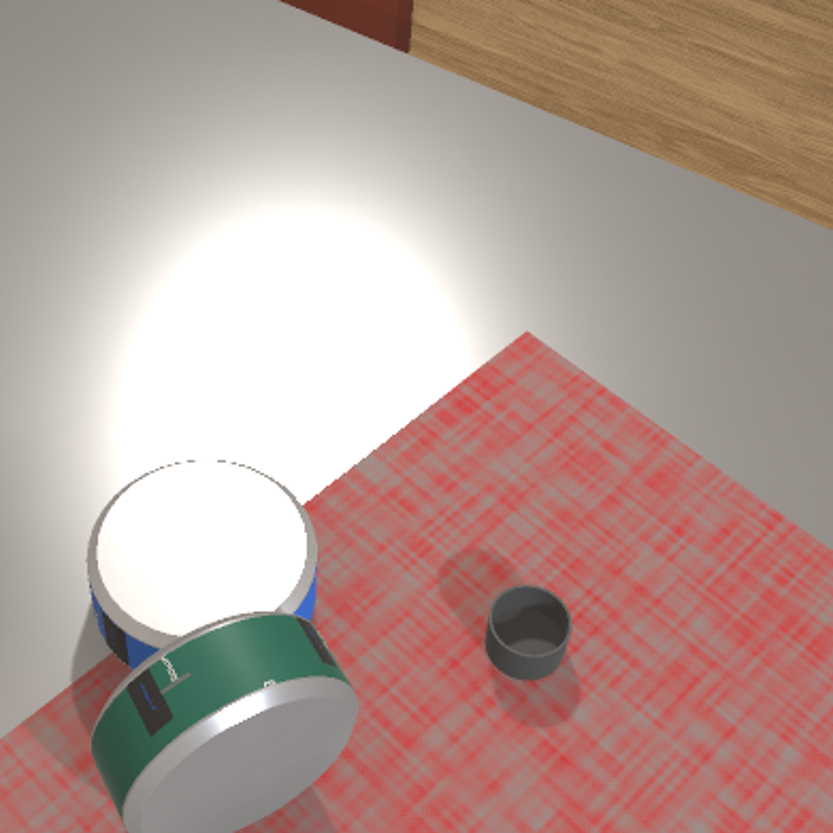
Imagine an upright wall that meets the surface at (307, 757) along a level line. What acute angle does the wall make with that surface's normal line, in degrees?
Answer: 90°
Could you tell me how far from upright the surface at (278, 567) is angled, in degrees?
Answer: 90°
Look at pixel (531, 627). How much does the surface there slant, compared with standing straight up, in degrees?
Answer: 90°
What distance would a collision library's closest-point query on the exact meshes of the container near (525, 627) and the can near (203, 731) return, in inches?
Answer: 3 inches
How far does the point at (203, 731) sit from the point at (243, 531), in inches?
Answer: 4 inches
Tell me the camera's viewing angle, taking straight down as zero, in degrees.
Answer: 39°
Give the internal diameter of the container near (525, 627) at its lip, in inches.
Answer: 1 inch
